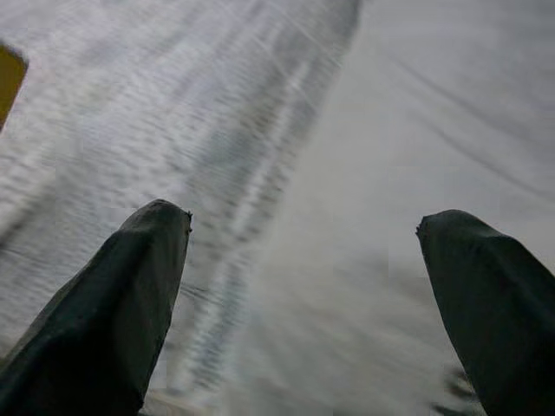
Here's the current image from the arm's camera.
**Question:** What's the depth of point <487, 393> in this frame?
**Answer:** 74 mm.

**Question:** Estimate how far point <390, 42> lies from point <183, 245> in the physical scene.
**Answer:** 296 mm.

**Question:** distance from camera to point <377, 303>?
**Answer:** 170 mm.

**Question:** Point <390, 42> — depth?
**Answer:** 315 mm.

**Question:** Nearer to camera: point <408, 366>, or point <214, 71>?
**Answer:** Point <408, 366>.

